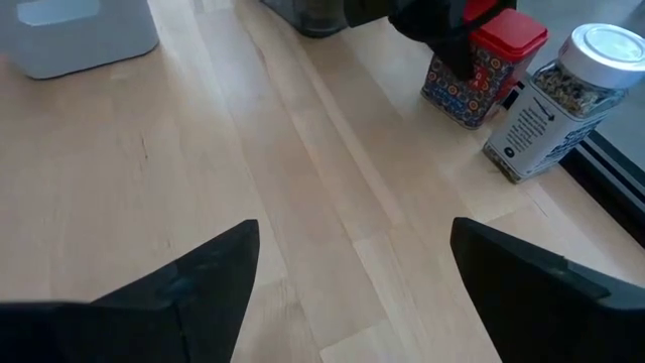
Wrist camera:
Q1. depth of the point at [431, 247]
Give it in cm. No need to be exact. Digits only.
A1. 23

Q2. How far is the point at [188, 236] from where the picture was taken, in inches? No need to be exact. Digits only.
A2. 9

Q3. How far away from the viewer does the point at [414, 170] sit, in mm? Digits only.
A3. 268

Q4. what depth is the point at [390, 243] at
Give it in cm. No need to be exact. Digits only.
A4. 23

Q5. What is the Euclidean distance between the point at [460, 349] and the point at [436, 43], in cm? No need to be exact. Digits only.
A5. 21

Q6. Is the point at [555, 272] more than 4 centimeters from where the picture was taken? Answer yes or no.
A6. yes

